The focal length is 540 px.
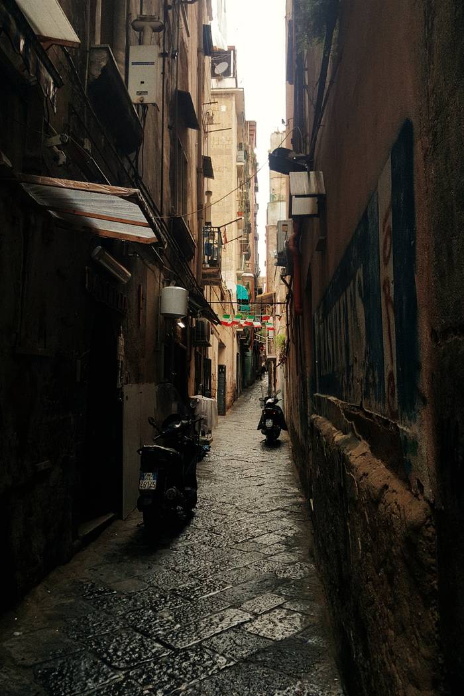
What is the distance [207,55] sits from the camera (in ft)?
56.6

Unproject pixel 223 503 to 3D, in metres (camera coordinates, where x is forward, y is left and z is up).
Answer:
(6.58, 0.11, -1.90)

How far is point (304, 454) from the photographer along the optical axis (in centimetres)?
710

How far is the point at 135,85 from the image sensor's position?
6508 millimetres

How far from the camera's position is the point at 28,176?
11.2 ft

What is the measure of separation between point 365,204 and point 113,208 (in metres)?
2.28

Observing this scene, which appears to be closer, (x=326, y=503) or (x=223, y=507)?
(x=326, y=503)

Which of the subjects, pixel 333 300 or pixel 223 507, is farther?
pixel 223 507

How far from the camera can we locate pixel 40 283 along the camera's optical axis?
400 centimetres

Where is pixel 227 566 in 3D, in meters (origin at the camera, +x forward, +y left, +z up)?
(4.26, 0.03, -1.74)

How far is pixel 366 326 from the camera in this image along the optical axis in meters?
2.48

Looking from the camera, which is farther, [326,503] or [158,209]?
[158,209]

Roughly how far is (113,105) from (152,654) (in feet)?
16.7

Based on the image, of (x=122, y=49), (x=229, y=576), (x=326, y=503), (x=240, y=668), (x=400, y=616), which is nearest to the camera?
(x=400, y=616)

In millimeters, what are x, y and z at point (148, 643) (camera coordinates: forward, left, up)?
(2971, 461, -1634)

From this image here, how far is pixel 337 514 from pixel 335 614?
58 centimetres

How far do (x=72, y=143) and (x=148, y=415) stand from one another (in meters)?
3.87

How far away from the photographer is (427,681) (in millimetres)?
1250

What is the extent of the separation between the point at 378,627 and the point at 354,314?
1532mm

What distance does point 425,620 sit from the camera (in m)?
1.29

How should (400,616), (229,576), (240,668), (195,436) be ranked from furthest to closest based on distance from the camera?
(195,436), (229,576), (240,668), (400,616)

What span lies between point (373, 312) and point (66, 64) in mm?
3908

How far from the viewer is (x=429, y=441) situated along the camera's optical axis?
4.68ft
